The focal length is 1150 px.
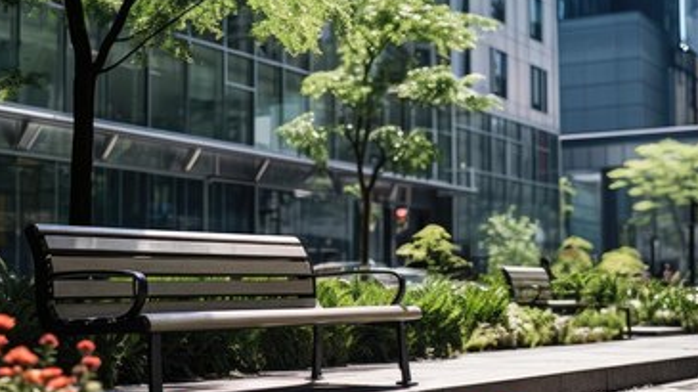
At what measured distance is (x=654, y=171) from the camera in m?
59.0

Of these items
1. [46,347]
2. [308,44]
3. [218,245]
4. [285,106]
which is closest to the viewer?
[46,347]

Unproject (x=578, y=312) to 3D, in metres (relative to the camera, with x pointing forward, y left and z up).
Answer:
(19.18, -3.81, -1.94)

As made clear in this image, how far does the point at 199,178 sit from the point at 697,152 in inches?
1389

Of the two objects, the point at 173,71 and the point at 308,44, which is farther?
the point at 173,71

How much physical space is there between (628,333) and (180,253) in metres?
11.3

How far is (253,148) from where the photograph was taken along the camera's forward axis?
32145 mm

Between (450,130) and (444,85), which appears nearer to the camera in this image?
(444,85)

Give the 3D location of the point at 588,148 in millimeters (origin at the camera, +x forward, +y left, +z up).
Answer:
(78657, -16208, 3233)

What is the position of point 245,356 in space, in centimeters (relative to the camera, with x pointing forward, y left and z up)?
(955, 86, -134)

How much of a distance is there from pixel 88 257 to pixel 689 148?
56.0m

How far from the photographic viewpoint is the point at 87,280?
22.6ft

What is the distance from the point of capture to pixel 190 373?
29.3 ft

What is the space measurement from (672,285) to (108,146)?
13240 mm

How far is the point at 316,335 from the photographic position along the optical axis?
28.7 ft

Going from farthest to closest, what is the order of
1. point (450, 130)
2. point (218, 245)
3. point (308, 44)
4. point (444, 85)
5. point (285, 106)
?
1. point (450, 130)
2. point (285, 106)
3. point (444, 85)
4. point (308, 44)
5. point (218, 245)

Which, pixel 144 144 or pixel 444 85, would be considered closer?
pixel 444 85

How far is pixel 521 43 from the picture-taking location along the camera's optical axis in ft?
172

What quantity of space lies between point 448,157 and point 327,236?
31.8 feet

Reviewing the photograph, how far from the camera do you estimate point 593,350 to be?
13.6 meters

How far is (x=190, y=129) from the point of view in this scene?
3006 cm

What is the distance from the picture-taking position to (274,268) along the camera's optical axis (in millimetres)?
8371

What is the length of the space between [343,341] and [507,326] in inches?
175
